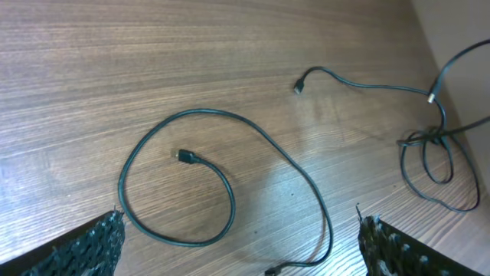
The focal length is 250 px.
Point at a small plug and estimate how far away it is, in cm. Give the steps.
Pixel: (186, 156)
Opposite edges: (171, 152), (198, 159)
Apparent size = sqrt((198 - 171)^2 + (159 - 152)^2) = 28 px
Real size: about 3.5 cm
Depth = focal length * real size / apparent size = 250 * 3.5 / 28 = 31.2 cm
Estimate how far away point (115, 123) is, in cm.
29.5
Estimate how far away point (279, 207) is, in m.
0.370
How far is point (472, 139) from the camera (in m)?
0.677
